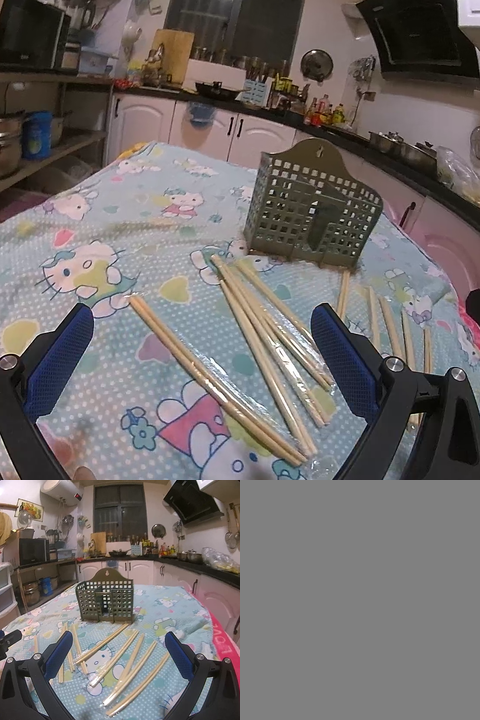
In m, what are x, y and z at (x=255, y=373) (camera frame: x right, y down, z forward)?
(0.015, 0.104, 0.193)

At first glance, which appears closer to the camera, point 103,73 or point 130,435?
point 130,435

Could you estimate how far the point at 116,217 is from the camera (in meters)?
0.332

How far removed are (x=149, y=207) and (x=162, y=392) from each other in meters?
0.286

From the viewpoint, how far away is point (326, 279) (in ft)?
1.127

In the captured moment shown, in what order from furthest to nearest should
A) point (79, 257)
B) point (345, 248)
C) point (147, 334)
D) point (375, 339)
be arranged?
point (345, 248), point (375, 339), point (79, 257), point (147, 334)

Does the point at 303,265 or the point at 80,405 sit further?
the point at 303,265

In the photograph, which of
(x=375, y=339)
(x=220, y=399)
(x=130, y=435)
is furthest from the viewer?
(x=375, y=339)

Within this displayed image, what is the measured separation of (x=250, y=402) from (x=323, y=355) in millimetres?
100

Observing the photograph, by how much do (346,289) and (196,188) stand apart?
0.324 m

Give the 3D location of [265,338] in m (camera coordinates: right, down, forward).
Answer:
(0.024, 0.086, 0.224)

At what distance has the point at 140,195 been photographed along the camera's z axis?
412 millimetres

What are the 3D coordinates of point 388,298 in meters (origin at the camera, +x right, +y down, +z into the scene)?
(0.220, 0.085, 0.343)

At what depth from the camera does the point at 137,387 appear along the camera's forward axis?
149mm

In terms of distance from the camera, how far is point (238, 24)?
1800 millimetres

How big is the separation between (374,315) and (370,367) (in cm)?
26.9

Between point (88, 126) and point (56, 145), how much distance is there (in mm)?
573

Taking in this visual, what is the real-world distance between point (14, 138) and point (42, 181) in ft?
1.592

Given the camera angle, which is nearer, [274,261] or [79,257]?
[79,257]

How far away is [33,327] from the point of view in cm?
15.3

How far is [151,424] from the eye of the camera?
0.129 meters

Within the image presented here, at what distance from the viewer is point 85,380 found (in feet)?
0.448

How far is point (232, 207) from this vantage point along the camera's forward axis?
18.40 inches
